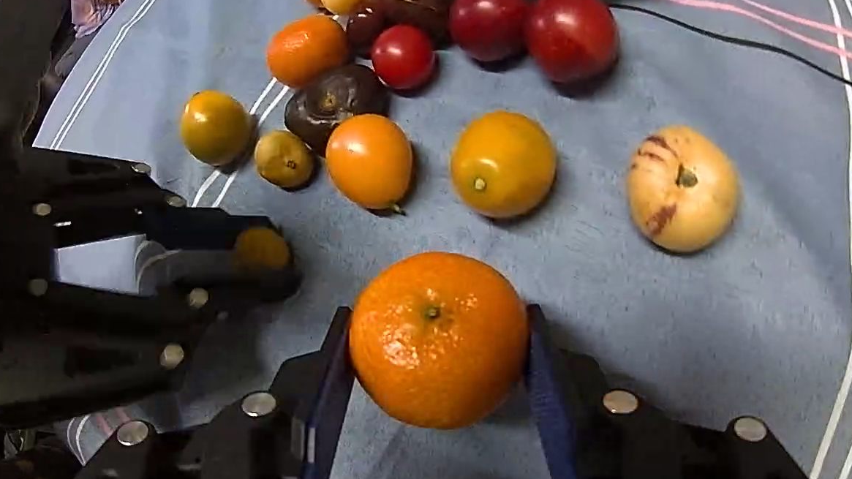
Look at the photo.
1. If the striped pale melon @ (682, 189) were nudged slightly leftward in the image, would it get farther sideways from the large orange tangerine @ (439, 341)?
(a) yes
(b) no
b
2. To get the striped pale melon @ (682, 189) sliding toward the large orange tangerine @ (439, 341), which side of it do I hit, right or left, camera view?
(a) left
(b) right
b
